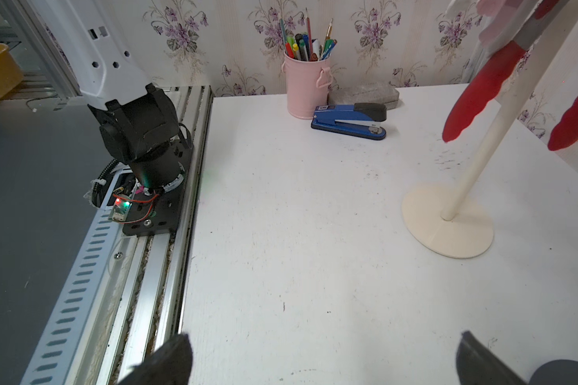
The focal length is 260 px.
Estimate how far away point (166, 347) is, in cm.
8.6
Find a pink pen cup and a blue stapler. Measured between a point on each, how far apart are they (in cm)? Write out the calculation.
Pink pen cup: pixel (309, 78), depth ≈ 51.6 cm
Blue stapler: pixel (335, 119), depth ≈ 54.0 cm
Difference in the image plane ≈ 8.5 cm
Depth difference = 54.0 - 51.6 = 2.4 cm
Total distance = √(difference in the image plane² + depth difference²) = √(8.5² + 2.4²) = 8.8 cm
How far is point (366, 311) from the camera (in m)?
0.32
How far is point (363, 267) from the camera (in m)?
0.36
